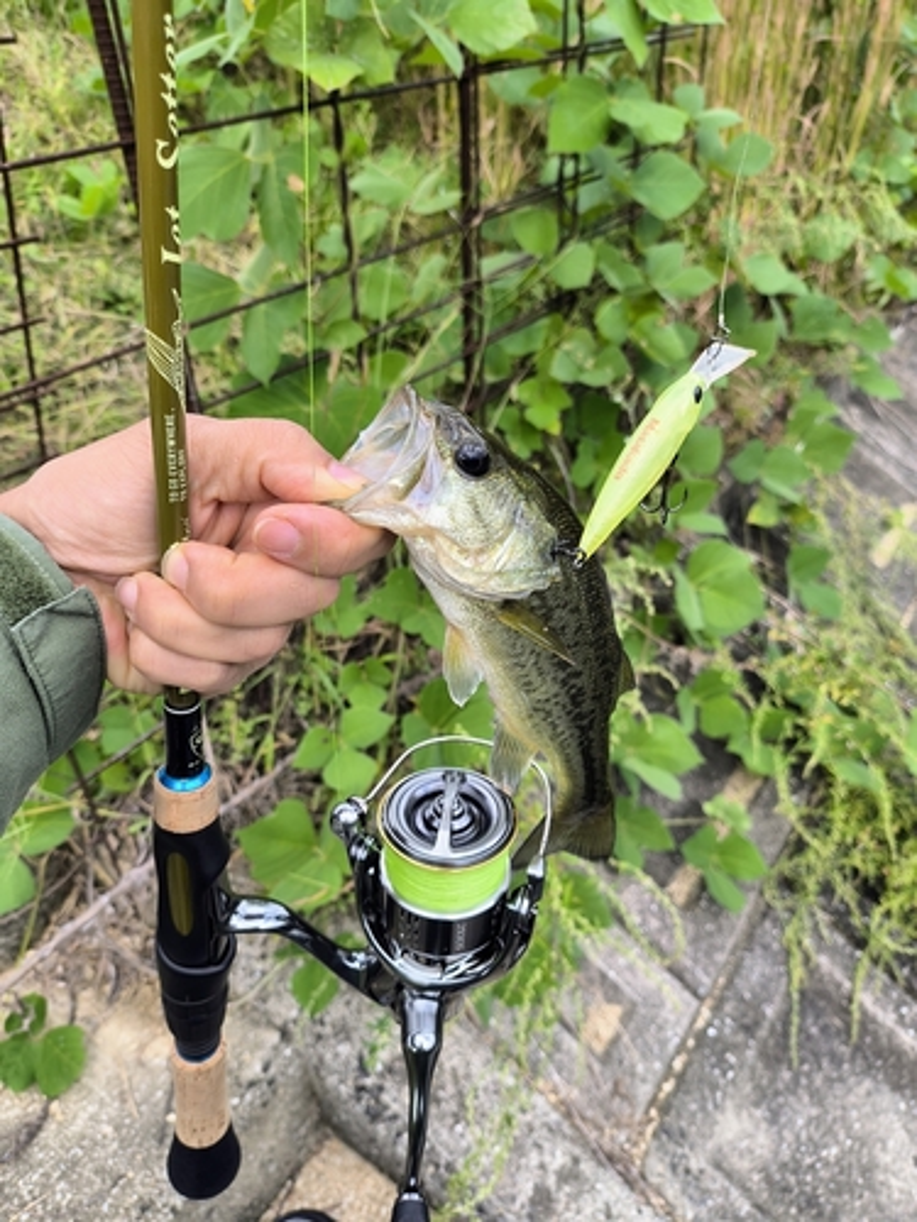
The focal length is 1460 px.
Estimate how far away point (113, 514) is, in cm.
56.0
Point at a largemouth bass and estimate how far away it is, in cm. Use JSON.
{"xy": [507, 602], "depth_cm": 52.9}
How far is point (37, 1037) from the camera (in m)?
0.711
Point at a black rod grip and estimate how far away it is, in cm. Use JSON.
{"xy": [194, 981], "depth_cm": 53.1}
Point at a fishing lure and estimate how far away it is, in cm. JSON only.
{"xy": [656, 441], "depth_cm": 43.8}
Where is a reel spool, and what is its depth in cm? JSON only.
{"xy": [443, 863], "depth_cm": 48.9}
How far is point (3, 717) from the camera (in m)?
0.508
